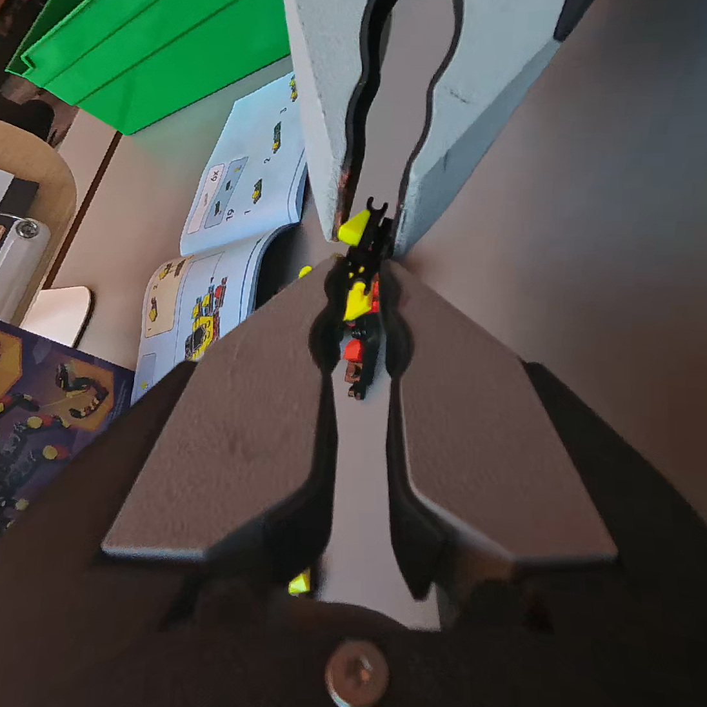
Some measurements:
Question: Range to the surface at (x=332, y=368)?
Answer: approximately 11.4 cm

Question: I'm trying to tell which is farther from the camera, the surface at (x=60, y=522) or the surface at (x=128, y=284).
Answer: the surface at (x=128, y=284)

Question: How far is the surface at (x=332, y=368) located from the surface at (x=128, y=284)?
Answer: approximately 29.7 cm

